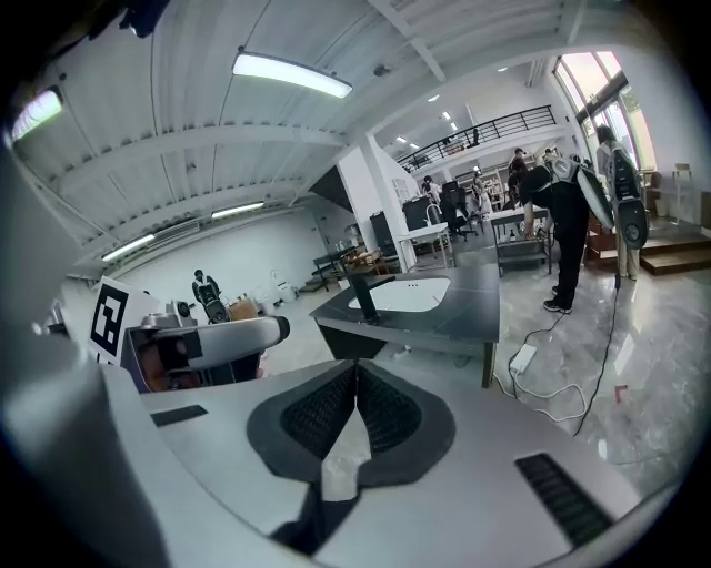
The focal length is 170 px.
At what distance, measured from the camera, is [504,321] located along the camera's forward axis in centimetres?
116.7

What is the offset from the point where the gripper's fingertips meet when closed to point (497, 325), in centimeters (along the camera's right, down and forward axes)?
(34.1, 5.9, 22.1)

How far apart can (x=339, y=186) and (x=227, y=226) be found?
3.157 meters

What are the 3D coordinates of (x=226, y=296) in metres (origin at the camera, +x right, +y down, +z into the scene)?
(-3.442, 0.465, 3.752)

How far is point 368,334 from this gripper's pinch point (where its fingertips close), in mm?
502

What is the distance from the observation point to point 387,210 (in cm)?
266.3

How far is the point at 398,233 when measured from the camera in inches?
106.68

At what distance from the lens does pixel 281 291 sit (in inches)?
172.69

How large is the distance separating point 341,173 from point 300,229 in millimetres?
2620

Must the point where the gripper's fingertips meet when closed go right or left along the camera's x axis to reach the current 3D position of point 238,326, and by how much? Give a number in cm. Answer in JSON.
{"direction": "left", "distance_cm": 9.6}

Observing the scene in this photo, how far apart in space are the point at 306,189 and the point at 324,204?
4.595 feet

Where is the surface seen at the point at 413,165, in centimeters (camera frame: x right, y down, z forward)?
(260.1, -523.4, 669.5)

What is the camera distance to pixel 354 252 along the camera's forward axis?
11.539 feet

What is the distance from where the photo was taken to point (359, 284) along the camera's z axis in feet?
1.835

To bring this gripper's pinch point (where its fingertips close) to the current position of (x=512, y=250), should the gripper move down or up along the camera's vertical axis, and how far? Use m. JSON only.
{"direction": "up", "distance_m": 0.431}

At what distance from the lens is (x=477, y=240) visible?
97.58 inches

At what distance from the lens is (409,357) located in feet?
3.335

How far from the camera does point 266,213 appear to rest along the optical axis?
14.365ft

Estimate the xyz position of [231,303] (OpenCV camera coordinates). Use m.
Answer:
(-3.274, 0.635, 3.770)

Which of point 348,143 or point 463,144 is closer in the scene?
point 348,143

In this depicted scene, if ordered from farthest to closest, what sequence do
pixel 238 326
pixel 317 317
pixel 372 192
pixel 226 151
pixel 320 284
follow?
1. pixel 320 284
2. pixel 372 192
3. pixel 226 151
4. pixel 317 317
5. pixel 238 326

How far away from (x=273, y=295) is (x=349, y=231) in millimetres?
2873

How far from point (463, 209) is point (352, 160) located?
98.31 inches

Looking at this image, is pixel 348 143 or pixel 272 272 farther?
pixel 272 272

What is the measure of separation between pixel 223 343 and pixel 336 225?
546.2 centimetres

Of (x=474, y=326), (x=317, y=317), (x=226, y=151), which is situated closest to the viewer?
(x=474, y=326)

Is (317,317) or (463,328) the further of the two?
(317,317)
